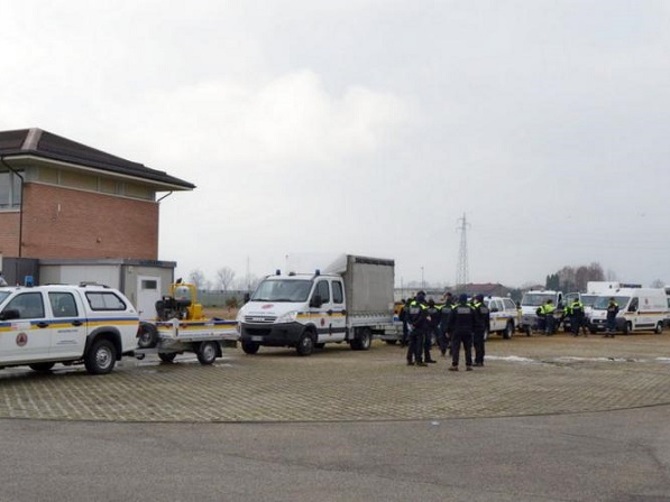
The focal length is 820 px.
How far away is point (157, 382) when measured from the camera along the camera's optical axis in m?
15.6

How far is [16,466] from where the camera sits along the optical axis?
7.97 m

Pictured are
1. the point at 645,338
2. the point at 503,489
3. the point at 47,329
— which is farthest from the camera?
the point at 645,338

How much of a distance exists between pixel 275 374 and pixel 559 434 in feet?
26.4

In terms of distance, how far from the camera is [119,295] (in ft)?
57.2

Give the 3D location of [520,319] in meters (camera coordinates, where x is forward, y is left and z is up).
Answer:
(36.58, -8.30, -3.10)

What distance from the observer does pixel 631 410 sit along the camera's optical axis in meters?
12.4

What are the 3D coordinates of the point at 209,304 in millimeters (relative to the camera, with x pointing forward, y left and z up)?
(69680, 10643, -4519)

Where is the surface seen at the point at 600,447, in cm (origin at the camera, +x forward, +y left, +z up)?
(937, -306, -227)

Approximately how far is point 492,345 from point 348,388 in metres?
15.3

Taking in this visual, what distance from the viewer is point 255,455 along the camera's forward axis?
8692 millimetres

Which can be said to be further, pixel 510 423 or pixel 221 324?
pixel 221 324

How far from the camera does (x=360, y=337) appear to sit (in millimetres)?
25473

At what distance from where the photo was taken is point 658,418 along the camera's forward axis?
11646mm

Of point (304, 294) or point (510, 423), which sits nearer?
point (510, 423)

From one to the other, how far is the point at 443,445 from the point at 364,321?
52.6ft

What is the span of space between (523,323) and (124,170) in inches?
738

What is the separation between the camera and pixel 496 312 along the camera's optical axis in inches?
1316

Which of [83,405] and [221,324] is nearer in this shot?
[83,405]

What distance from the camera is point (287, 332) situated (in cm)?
2192

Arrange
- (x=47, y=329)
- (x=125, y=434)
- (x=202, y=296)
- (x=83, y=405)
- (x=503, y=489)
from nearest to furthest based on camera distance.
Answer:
(x=503, y=489), (x=125, y=434), (x=83, y=405), (x=47, y=329), (x=202, y=296)

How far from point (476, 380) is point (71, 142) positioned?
2070 cm

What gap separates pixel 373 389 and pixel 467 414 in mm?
3109
